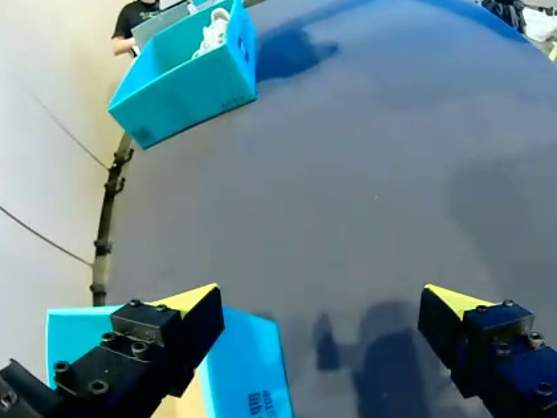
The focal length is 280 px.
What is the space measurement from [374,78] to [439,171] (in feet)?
0.74

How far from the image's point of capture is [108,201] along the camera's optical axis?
1.95m

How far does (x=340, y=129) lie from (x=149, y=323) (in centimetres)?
39.7

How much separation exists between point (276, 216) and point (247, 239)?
0.167ft

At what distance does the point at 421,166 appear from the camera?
0.33 m

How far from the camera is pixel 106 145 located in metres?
2.01

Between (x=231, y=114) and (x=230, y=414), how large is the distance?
1.647 ft

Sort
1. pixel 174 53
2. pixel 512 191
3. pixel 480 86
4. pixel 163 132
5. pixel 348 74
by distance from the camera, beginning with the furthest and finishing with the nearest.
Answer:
pixel 174 53, pixel 163 132, pixel 348 74, pixel 480 86, pixel 512 191

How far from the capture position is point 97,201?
178.3cm

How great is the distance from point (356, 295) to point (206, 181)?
0.31m

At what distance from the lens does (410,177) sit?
33.3 centimetres

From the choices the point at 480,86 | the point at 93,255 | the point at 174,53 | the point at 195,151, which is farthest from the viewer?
the point at 93,255

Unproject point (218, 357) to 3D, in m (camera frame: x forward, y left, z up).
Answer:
(0.189, 0.049, -0.113)

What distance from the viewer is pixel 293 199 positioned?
15.13 inches

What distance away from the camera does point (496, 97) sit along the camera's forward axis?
0.33 meters

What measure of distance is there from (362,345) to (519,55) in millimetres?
610

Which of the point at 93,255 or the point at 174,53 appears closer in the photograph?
the point at 174,53

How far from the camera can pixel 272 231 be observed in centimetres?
37.3

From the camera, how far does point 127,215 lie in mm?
514

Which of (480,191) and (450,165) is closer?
(480,191)

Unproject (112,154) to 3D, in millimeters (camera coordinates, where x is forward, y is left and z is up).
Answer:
(2051, 1432, 414)

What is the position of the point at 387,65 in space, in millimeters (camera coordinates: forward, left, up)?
(448, -199, 269)

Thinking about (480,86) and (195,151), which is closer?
(480,86)
